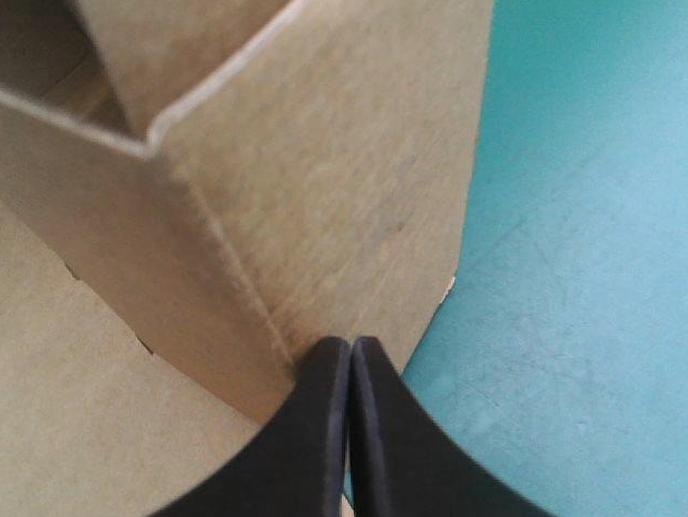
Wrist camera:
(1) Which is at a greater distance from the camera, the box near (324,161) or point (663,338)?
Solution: point (663,338)
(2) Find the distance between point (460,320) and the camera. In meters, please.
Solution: 0.239 m
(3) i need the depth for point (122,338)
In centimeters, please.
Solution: 26.8 cm
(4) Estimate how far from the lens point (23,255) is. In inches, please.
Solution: 11.8 in
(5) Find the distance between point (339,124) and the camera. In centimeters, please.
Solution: 8.9 cm
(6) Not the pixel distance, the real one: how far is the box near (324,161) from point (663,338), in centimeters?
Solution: 19.1 cm
